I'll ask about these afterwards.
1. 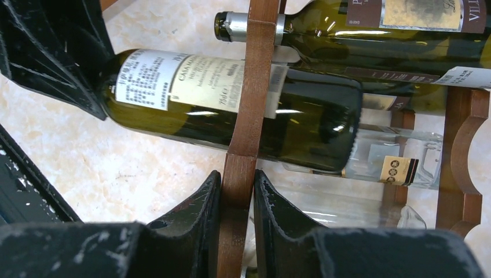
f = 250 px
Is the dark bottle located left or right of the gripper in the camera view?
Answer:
right
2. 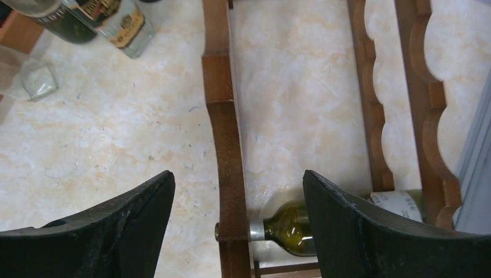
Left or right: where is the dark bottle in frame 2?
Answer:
left
